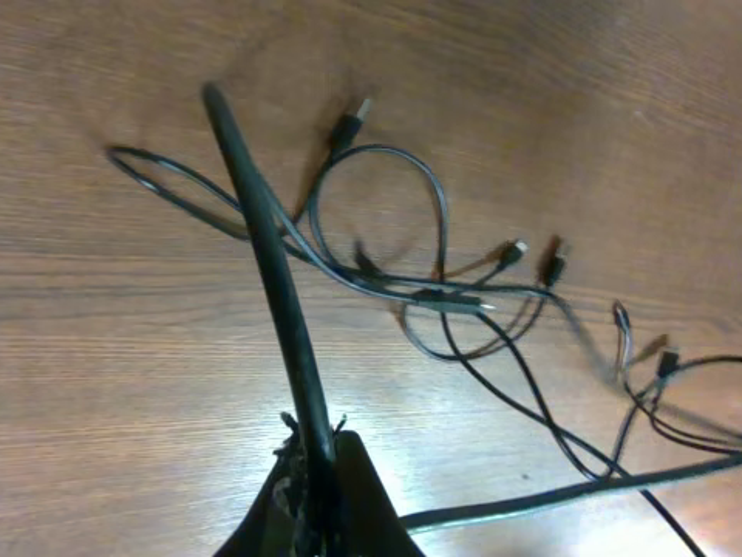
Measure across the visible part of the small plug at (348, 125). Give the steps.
True size ~ 3.6 cm
Edges: (332, 155), (363, 99)
Apparent size = sqrt((363 - 332)**2 + (155 - 99)**2) = 64 px
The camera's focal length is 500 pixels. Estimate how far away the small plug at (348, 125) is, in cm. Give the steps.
Depth = focal length * true size / apparent size = 500 * 3.6 / 64 = 28.1 cm
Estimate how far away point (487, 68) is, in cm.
30.6
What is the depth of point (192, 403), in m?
0.275
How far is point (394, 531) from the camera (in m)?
0.061
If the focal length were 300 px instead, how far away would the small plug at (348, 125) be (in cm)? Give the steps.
Depth = focal length * true size / apparent size = 300 * 3.6 / 64 = 16.9 cm
